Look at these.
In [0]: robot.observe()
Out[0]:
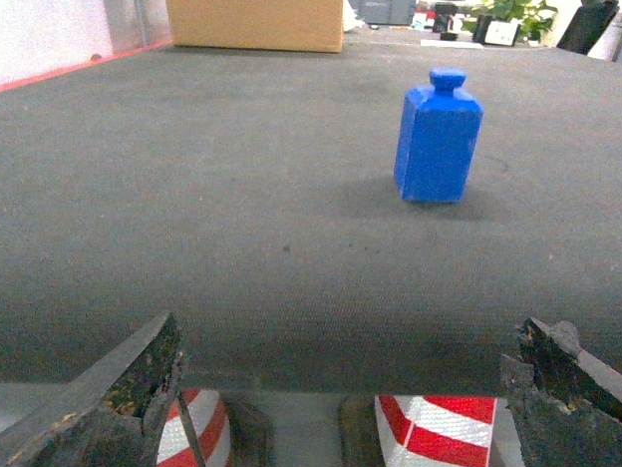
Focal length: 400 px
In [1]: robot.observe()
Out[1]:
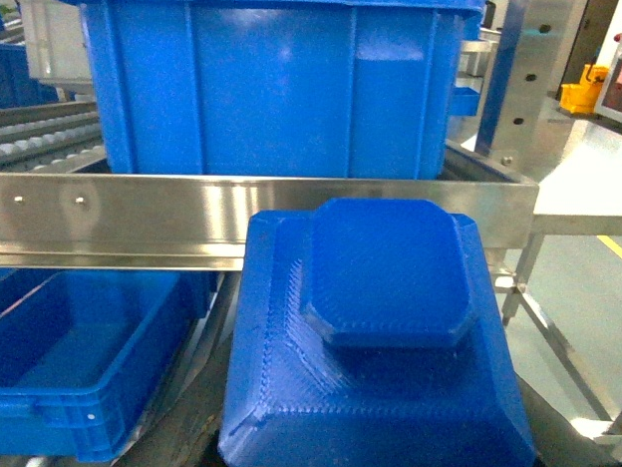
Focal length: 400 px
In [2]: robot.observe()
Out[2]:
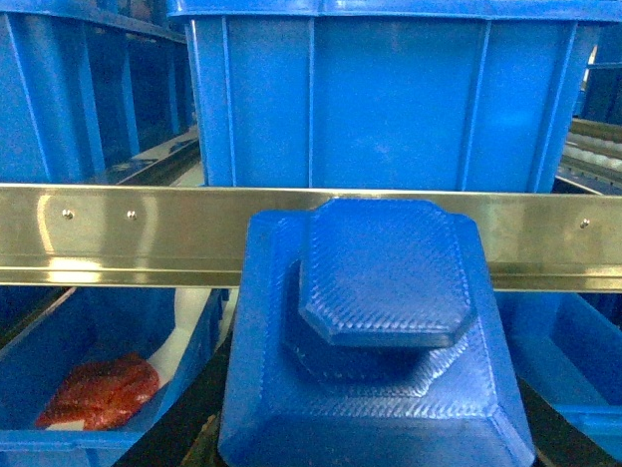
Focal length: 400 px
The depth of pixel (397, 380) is 0.062 m.
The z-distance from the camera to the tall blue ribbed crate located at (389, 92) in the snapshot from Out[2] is 0.313 m.
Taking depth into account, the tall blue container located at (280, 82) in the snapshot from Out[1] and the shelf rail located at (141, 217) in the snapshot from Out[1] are 0.179 m apart.
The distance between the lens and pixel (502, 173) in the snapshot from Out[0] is 0.353 m.
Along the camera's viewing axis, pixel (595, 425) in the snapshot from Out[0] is 0.071 m out.
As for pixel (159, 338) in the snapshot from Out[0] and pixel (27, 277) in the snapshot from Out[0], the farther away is pixel (27, 277) in the snapshot from Out[0].
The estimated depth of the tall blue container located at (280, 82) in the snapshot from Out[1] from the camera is 0.346 m.
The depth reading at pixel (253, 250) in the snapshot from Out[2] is 0.070 m.
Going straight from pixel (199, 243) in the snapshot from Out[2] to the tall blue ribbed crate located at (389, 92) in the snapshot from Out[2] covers 0.197 m.
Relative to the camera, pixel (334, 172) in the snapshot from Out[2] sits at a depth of 0.340 m.
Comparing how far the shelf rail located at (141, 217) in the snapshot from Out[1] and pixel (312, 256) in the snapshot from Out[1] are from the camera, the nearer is pixel (312, 256) in the snapshot from Out[1].
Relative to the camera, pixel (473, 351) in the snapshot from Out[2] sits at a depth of 0.064 m.
